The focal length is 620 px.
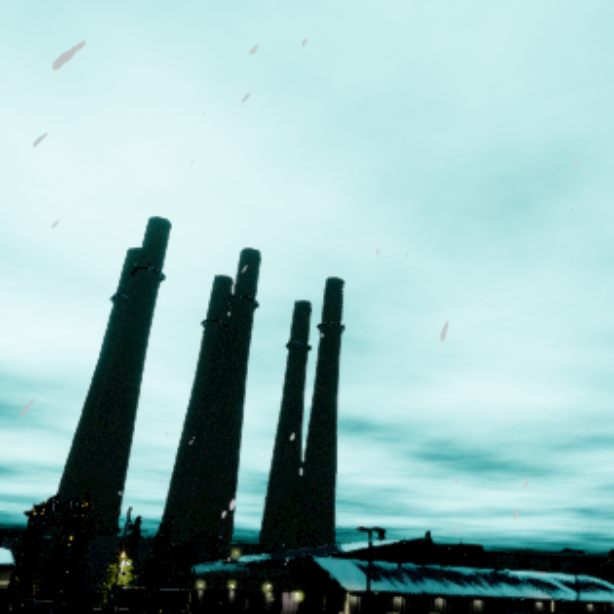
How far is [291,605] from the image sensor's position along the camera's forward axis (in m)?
58.6

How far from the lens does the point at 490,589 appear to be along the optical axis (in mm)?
57471

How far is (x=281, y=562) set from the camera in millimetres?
60494

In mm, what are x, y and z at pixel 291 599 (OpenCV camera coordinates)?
(-703, 27267, 58748)

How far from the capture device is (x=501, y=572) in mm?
64130

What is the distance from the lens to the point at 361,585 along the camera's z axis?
51.2 meters

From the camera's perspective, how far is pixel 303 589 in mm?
55562

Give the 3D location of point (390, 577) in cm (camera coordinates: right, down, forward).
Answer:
(799, 2411, 5470)

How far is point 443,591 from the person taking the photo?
2130 inches

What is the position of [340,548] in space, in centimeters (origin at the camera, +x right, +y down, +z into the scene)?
(409, 2463, 6328)

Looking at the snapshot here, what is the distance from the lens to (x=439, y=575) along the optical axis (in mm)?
58220

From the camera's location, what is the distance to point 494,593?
56572mm
